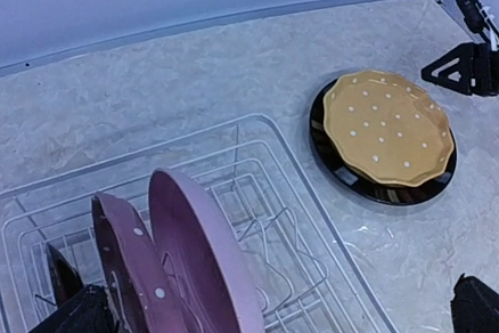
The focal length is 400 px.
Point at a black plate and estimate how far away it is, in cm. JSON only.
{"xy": [384, 194], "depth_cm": 48.5}
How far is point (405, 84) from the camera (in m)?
0.59
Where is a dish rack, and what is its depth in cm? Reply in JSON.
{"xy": [326, 322], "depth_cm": 39.8}
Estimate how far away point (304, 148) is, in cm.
53.9
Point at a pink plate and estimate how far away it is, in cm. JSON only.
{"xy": [235, 330], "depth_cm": 23.4}
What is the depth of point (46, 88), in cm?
52.7
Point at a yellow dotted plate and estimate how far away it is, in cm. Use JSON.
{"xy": [386, 128], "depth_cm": 54.9}
